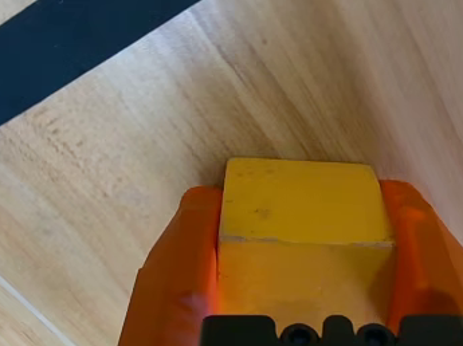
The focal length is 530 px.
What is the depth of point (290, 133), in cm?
14.3
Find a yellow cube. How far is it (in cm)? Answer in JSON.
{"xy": [306, 238], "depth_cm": 11.8}
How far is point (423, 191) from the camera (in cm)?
15.2
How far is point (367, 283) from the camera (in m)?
0.123
